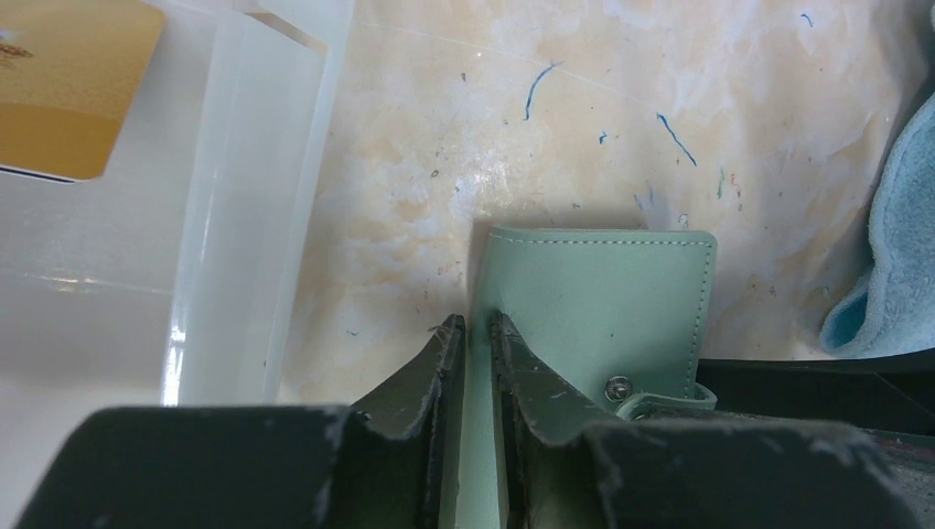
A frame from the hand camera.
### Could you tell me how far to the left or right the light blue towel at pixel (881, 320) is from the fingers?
For the light blue towel: 15.7 cm to the right.

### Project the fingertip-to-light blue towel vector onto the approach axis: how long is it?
Close to 1.9 cm.

